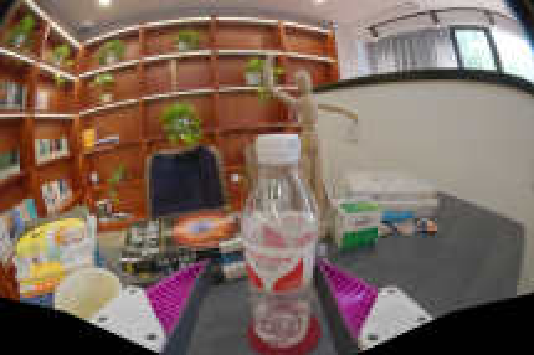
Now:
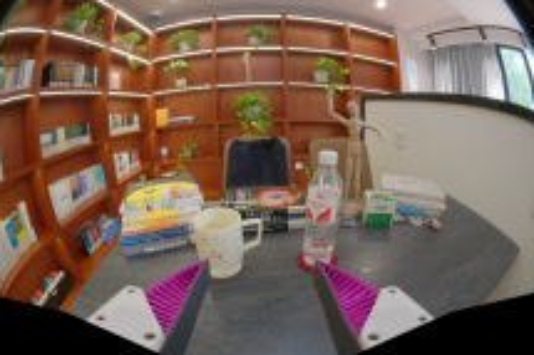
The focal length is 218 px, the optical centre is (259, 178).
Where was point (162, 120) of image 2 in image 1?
[90, 142]
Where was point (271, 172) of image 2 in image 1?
[201, 189]
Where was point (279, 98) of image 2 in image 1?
[209, 106]
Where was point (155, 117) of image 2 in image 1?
[82, 140]
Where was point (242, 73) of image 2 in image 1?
[168, 82]
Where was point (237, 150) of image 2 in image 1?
[158, 166]
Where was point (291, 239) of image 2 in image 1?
[233, 296]
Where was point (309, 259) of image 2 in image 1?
[269, 339]
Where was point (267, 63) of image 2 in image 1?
[194, 69]
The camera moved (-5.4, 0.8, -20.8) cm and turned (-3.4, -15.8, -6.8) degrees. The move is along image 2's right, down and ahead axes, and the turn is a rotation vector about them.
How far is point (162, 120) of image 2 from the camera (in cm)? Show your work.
In image 1: (90, 142)
Lens distortion: too large to triangulate
Estimated depth ≈ 241.7 cm
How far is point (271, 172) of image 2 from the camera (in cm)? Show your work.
In image 1: (201, 189)
Lens distortion: small
With the camera's turn undone = (201, 189) rotated by (3.4, 15.8, 6.8) degrees = (262, 173)
Shift in x = 262 - 271 = -9 px, too small to triangulate
Estimated depth ≈ 113.5 cm
